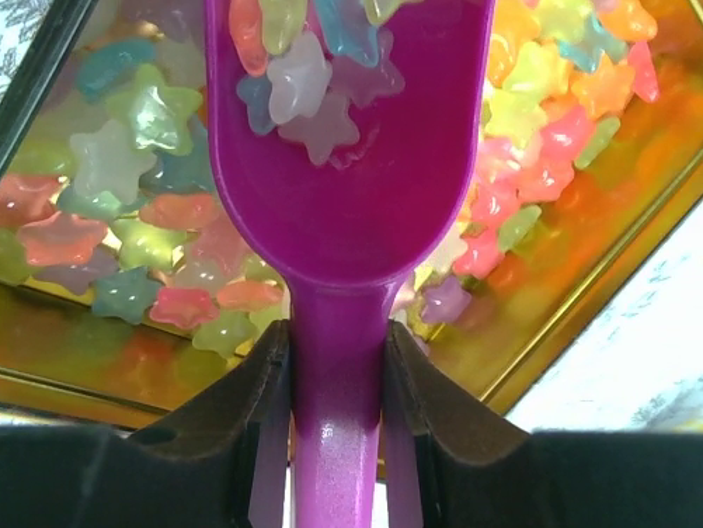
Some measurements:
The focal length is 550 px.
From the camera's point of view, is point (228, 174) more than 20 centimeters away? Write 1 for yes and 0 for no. 0
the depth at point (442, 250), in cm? It's 19.7 centimeters away.
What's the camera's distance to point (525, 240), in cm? Looks like 21.2 centimeters.
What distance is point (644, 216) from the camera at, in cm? Somewhere near 18.3 centimeters.
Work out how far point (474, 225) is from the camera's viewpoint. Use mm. Maybe 195 millimeters.
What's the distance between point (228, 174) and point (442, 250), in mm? Looks like 100 millimeters.
